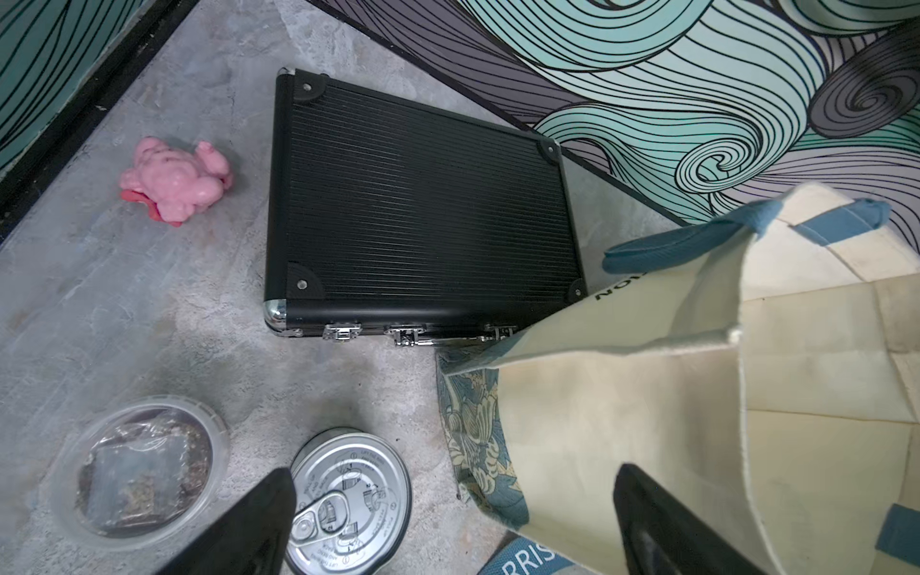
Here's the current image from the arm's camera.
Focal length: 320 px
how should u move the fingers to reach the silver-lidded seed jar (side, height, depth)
Left 56 mm, down 94 mm, forward 56 mm
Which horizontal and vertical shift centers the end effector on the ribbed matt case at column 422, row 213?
Left 27 mm, up 20 mm
